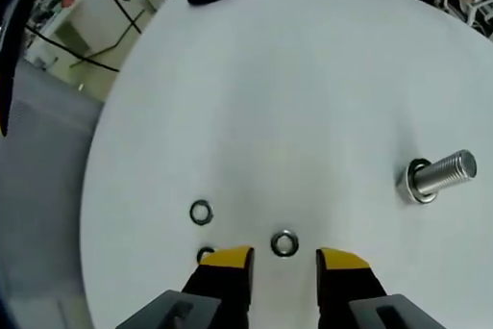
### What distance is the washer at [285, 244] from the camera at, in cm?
13.3 centimeters

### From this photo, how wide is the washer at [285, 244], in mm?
19 millimeters

